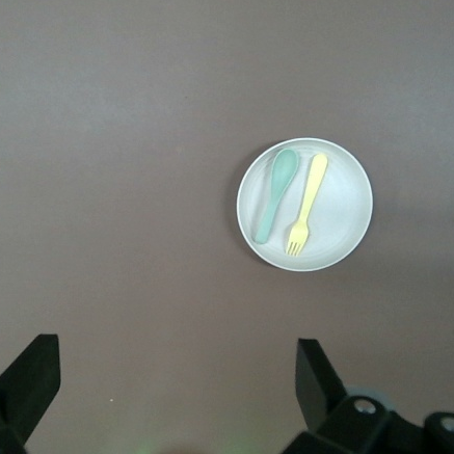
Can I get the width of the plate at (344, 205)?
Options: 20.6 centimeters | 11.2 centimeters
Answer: 20.6 centimeters
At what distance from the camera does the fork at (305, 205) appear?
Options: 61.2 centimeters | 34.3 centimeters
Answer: 61.2 centimeters
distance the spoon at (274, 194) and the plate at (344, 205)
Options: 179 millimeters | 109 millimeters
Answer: 109 millimeters
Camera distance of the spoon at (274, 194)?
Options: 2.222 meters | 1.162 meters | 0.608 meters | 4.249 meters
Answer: 0.608 meters
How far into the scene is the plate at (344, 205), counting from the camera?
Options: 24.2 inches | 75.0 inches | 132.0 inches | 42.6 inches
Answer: 24.2 inches
